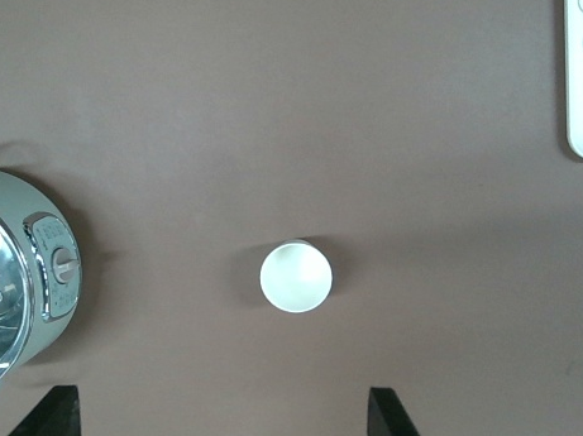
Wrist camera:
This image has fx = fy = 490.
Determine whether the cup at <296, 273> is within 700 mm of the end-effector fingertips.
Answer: yes
